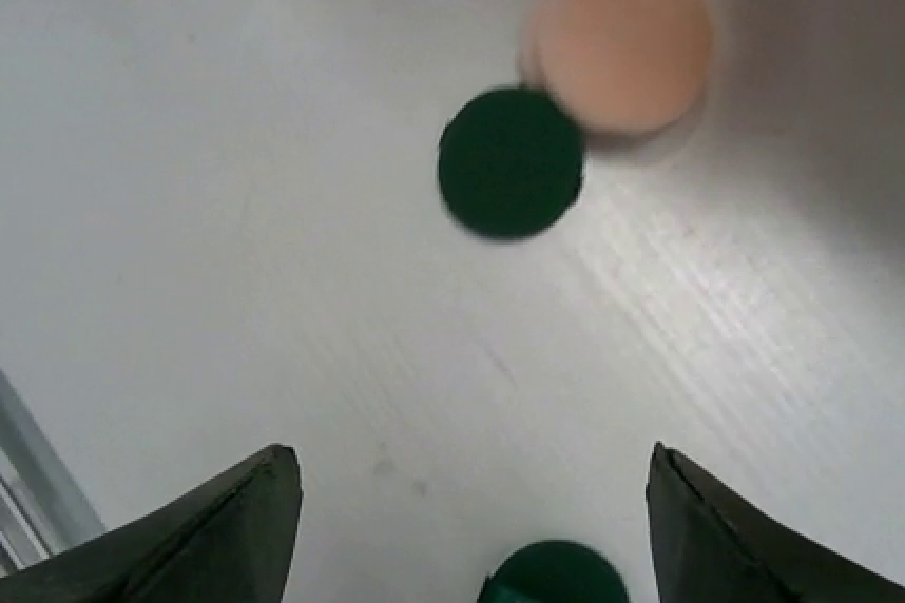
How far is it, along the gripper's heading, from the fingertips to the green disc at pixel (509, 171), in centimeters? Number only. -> 15.9
